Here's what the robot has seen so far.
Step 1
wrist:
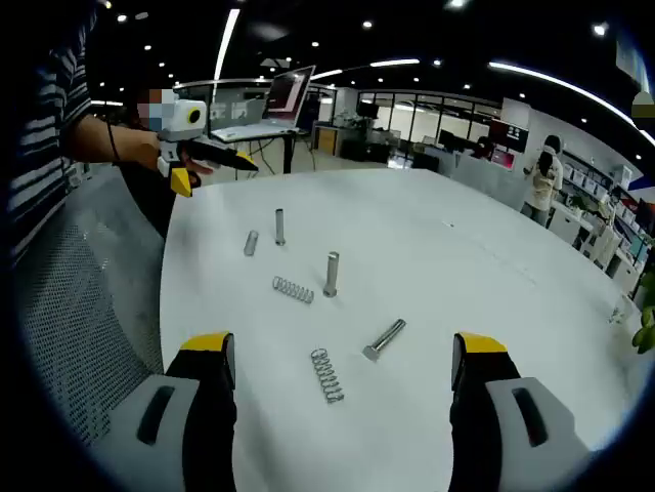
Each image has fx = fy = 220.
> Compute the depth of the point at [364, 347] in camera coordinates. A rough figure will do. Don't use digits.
Nineteen centimetres.
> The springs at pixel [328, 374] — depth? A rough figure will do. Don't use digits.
Seventeen centimetres.
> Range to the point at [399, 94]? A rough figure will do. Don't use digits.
Four hundred sixty-three centimetres.
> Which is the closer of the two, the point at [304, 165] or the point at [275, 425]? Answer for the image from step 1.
The point at [275, 425].
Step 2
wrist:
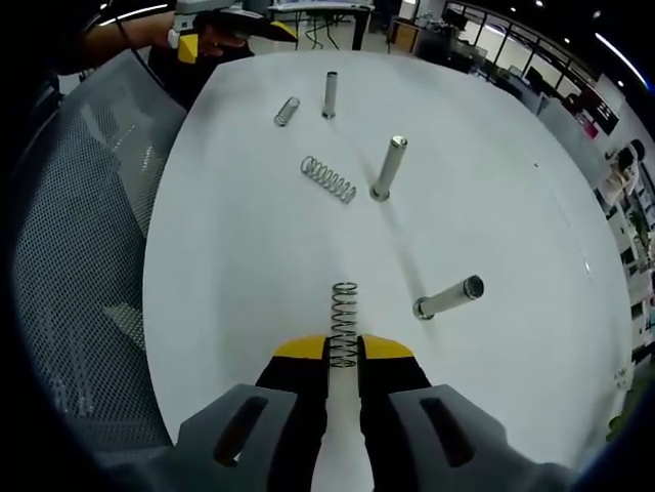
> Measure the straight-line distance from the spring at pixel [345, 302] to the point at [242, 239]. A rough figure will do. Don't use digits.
Nine centimetres.
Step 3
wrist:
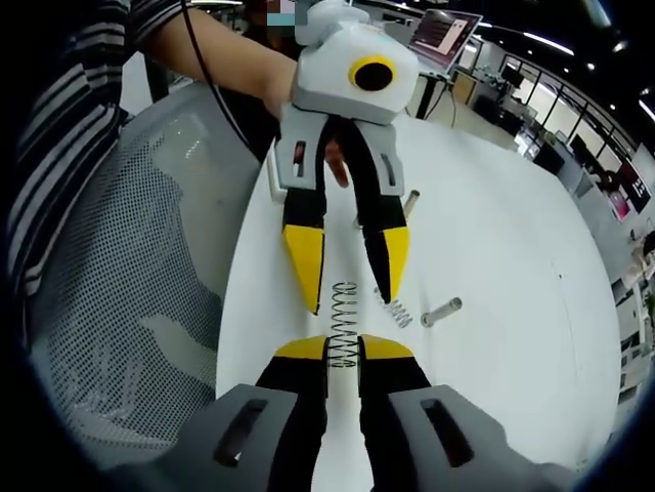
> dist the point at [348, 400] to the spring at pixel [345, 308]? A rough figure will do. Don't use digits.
Nine centimetres.
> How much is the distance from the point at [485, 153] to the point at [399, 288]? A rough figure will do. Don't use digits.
Fifty-four centimetres.
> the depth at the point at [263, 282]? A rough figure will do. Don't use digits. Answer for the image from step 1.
Twenty-six centimetres.
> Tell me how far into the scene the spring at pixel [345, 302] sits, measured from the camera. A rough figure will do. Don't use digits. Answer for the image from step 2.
Thirteen centimetres.
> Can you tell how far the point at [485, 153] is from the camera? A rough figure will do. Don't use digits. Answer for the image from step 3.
Forty-eight centimetres.
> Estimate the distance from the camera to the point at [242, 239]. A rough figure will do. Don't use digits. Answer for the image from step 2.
Fifteen centimetres.
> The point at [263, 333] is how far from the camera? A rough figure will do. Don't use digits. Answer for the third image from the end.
Twenty centimetres.
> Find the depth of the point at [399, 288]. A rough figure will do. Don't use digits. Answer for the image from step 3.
Twenty-three centimetres.
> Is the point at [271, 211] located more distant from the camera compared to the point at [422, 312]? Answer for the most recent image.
Yes.
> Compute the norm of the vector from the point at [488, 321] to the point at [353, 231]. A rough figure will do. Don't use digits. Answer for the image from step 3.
Twenty-one centimetres.
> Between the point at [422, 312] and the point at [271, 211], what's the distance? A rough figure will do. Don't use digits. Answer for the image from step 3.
Twenty-two centimetres.
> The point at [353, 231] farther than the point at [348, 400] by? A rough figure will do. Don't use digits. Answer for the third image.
Eleven centimetres.
